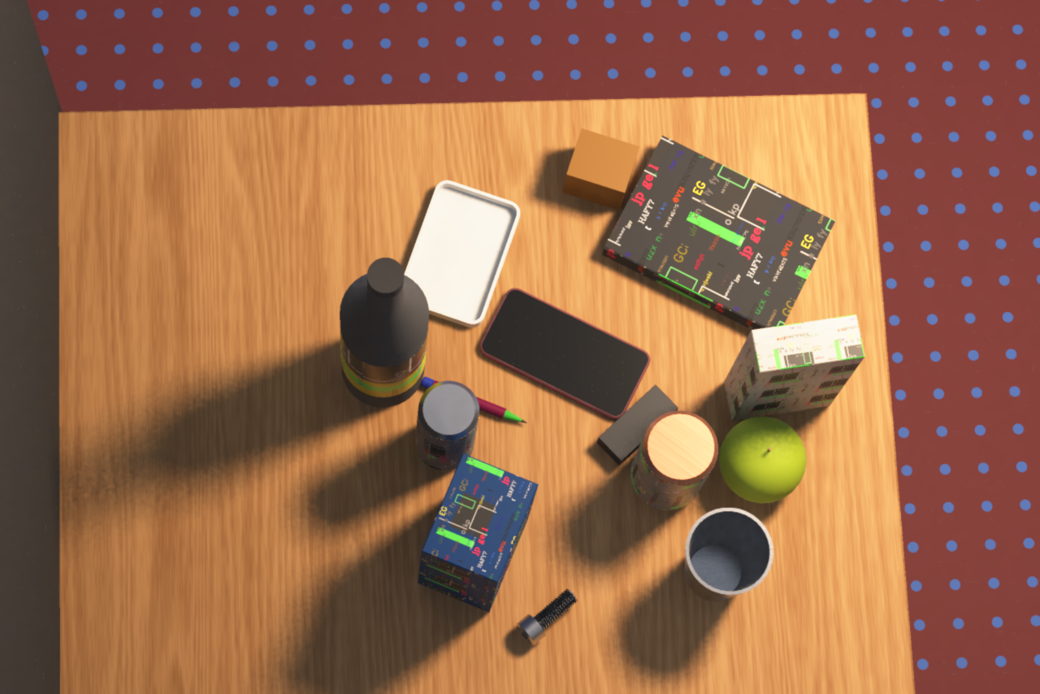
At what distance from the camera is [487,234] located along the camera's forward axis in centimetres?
251.6

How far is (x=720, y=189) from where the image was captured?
2518mm

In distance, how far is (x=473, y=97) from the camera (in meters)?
3.297

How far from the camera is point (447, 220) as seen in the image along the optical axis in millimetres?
2518

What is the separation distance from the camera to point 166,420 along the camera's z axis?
2.458m

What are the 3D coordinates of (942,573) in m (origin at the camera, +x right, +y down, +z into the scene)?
(0.494, 0.265, 3.180)

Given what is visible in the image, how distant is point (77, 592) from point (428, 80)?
3.532 ft

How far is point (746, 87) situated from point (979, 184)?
30.7 cm

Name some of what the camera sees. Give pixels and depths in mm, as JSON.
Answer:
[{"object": "phone", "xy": [565, 353], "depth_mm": 2486}, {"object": "box", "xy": [793, 367], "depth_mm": 2314}]

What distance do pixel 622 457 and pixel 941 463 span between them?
865mm

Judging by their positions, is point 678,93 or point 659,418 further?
point 678,93

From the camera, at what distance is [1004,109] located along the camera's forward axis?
10.930 ft

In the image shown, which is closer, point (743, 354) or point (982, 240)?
point (743, 354)

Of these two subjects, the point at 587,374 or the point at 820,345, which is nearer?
the point at 820,345

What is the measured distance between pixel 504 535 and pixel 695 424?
20.3cm

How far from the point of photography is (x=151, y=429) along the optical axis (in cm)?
245.5

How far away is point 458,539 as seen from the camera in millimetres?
2284

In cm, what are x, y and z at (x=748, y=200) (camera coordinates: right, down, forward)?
(21.2, -13.6, 251.7)
